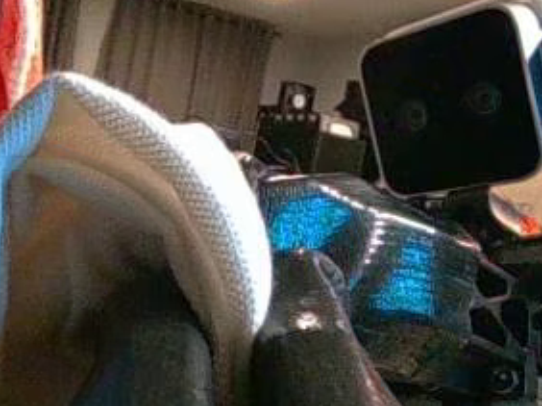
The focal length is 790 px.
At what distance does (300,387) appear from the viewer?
0.067 m

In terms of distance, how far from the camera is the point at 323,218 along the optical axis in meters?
0.124

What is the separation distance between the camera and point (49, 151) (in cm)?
7.7

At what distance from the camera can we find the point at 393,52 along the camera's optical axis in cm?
19.2

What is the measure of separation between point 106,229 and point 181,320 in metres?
0.013

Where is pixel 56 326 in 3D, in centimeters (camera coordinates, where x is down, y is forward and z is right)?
(1.3, 8.1, -2.3)

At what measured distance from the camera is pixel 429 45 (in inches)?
7.36

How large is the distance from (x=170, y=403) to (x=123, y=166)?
25mm

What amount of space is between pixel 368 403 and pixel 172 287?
0.076 ft

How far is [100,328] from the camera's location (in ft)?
0.257

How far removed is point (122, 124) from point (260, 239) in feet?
0.060

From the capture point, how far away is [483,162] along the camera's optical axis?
18.6 cm

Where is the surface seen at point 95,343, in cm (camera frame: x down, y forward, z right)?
(1.4, 7.8, -1.8)

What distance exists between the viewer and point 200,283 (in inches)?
2.98

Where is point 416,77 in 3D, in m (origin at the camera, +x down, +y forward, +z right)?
(-0.028, 0.186, 0.032)

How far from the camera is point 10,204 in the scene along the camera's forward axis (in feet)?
0.257
